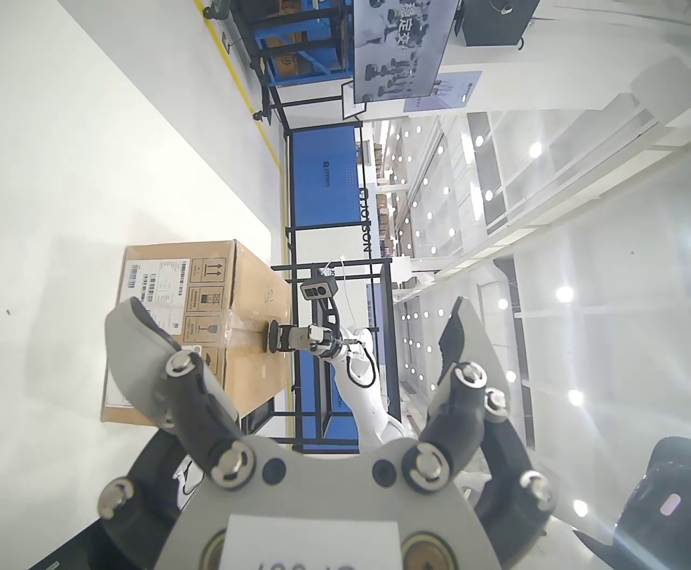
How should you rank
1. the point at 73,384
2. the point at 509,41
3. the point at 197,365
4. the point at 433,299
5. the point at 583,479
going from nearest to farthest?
the point at 197,365 < the point at 73,384 < the point at 509,41 < the point at 583,479 < the point at 433,299

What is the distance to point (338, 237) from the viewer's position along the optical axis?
346.6cm

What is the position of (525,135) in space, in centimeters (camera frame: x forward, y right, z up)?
(396.3, 315.7, 249.8)

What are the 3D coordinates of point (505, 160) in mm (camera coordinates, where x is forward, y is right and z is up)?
(4221, 2959, 2195)

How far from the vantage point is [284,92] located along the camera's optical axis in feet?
10.270

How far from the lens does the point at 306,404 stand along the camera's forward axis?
10.889 feet

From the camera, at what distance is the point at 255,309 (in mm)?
397

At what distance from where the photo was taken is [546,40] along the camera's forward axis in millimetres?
2623

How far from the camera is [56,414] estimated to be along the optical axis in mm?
248

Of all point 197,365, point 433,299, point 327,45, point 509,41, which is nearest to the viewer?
point 197,365

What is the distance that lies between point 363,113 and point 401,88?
2.694 feet

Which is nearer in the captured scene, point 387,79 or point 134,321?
point 134,321

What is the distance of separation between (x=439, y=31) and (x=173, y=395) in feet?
9.783

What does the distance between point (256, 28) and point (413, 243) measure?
4.792m

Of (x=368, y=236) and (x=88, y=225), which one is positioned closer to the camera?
(x=88, y=225)

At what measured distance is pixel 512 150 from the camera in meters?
4.142

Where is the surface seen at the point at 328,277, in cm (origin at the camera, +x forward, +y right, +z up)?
(48.7, -0.3, 2.3)

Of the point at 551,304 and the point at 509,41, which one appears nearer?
the point at 509,41

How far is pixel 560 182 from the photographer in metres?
3.776

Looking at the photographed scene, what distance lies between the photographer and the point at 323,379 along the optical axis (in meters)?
1.228

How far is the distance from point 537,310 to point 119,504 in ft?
18.539

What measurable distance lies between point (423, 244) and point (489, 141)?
2267 millimetres

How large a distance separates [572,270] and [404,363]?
3.627m
